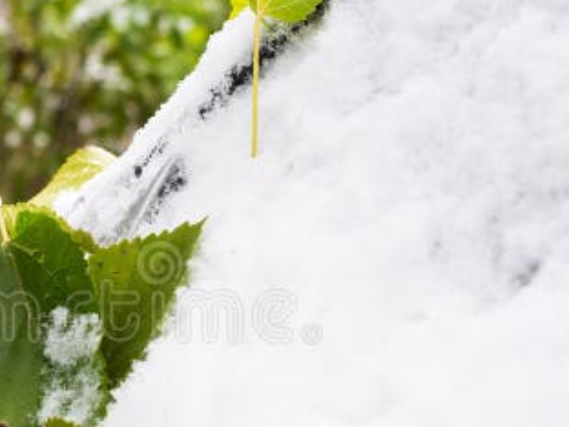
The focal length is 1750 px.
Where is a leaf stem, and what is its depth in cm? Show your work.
Position in the image: (256, 83)
Edges: (254, 156), (258, 11)
Apparent size = √((258 - 254)² + (156 - 11)²) = 145 px
True size ≈ 6.1 cm
Distance from the camera = focal length × true size / apparent size = 1750 × 6.1 / 145 = 73.6 cm
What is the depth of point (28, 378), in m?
0.733
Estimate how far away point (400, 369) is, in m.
0.637
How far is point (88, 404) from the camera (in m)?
0.721
